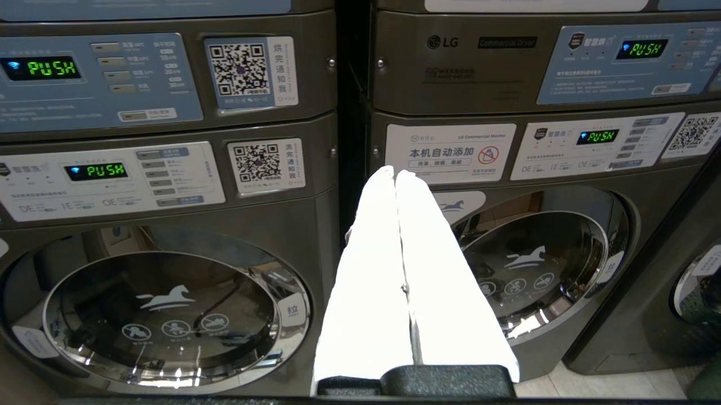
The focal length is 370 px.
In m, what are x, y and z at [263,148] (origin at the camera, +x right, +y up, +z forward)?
(-0.134, 0.081, 0.512)

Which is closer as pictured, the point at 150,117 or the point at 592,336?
the point at 150,117

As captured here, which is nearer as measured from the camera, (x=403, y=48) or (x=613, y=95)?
(x=403, y=48)

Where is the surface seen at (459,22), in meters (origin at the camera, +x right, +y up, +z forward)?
(0.118, 0.219, 0.435)

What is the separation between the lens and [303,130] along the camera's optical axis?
0.509 metres

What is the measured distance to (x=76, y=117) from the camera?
42.8cm

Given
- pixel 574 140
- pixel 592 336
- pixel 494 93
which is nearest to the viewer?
pixel 494 93

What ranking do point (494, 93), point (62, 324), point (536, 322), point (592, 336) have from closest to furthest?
1. point (494, 93)
2. point (62, 324)
3. point (536, 322)
4. point (592, 336)

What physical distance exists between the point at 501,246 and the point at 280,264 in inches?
17.25

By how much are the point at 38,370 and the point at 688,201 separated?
4.661ft

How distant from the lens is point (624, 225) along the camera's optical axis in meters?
0.765

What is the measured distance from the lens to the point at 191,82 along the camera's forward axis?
42.9 cm

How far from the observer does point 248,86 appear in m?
0.451

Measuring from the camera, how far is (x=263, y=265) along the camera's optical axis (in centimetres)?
67.0

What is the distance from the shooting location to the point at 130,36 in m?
0.387

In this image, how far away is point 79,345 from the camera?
72.9 cm

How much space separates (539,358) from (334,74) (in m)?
1.071

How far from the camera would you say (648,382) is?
1.215 metres

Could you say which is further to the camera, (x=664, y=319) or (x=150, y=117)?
(x=664, y=319)

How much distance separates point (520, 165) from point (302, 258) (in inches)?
16.00

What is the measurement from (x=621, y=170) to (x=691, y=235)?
35.9cm

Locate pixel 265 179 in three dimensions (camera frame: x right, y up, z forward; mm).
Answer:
(-139, 41, 547)

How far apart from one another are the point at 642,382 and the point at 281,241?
1338 mm
